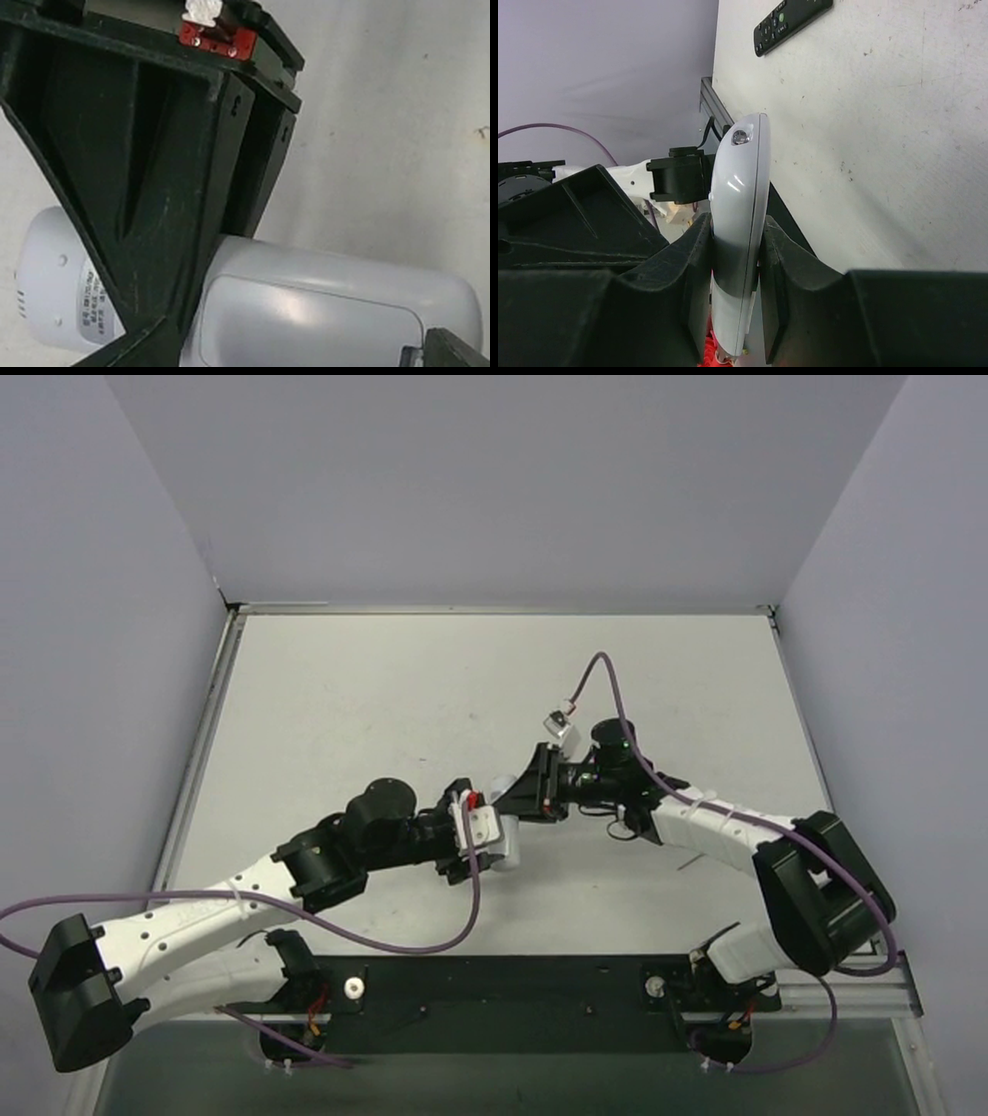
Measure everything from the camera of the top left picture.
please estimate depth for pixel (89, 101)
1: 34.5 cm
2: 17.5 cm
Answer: 2: 17.5 cm
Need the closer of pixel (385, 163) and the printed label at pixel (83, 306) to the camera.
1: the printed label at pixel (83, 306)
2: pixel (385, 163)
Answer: 1: the printed label at pixel (83, 306)
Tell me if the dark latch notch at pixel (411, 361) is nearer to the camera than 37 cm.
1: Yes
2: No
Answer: 1: Yes
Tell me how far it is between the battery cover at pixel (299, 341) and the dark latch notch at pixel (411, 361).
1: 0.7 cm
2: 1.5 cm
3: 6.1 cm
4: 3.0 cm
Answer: 4: 3.0 cm
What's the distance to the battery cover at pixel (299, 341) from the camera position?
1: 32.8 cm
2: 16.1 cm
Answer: 2: 16.1 cm
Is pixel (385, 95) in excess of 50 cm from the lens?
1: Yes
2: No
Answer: 2: No
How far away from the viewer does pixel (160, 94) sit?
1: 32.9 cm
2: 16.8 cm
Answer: 2: 16.8 cm
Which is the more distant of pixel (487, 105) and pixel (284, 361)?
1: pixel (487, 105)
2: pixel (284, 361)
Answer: 1: pixel (487, 105)
